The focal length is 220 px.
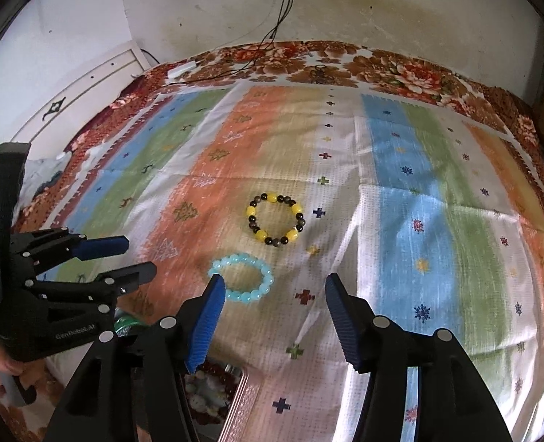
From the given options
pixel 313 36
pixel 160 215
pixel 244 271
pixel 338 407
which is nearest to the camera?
pixel 338 407

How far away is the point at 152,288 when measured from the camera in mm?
241

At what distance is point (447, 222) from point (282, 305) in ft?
0.849

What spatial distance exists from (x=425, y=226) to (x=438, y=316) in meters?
0.123

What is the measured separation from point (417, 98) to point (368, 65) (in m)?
0.230

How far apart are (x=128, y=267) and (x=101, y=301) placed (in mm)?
40

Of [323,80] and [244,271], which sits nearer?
[244,271]

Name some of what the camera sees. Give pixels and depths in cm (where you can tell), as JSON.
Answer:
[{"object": "yellow bracelet", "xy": [276, 219]}, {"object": "box", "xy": [230, 406]}, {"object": "white plug strip", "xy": [183, 69], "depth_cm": 78.6}, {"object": "blue bracelet", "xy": [242, 278]}, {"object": "white cabinet", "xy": [86, 86]}]

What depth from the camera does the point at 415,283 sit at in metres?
0.211

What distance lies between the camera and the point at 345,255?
0.242m

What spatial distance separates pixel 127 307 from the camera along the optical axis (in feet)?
0.738

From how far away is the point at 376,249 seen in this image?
243mm

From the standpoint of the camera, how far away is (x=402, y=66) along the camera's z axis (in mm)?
561

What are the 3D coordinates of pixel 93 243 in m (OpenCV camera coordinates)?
(-0.152, 0.018, 0.145)

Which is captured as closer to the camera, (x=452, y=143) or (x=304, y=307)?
(x=304, y=307)

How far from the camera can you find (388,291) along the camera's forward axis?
212mm

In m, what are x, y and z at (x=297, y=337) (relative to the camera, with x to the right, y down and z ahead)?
(0.024, 0.112, 0.193)

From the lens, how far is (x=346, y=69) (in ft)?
2.006
